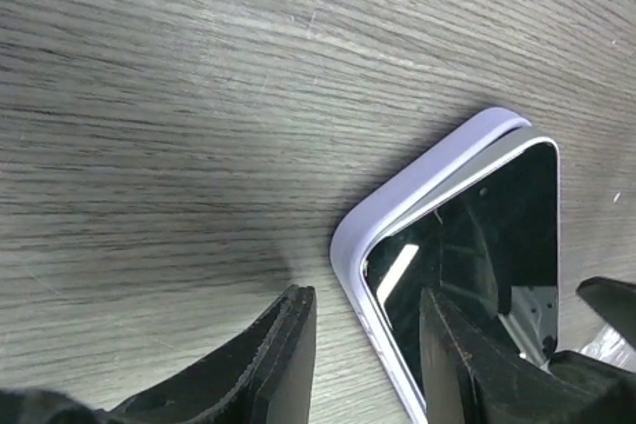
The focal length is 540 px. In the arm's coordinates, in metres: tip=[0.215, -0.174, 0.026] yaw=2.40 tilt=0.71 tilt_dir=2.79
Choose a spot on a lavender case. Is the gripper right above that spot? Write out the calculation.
Lavender case: pixel (346, 261)
Where the gripper would land: (361, 295)
Gap right in the image ≈ -0.002 m
Gap up in the image ≈ 0.011 m
Image right, in the arm's axes = (cos(yaw), sin(yaw)) = (cos(2.40), sin(2.40)) = (-0.737, 0.675)
Image up, in the arm's axes = (-sin(yaw), cos(yaw)) = (-0.675, -0.737)
Move = gap right × image right + gap up × image up = -0.002 × (-0.737, 0.675) + 0.011 × (-0.675, -0.737) = (-0.006, -0.009) m
Target = tip + move = (0.215, -0.174) + (-0.006, -0.009) = (0.209, -0.183) m
Length of the move = √((-0.006)² + (-0.009)²) = 0.011 m
Lined up (within 0.02 m)? 0.011 < 0.02, so yes
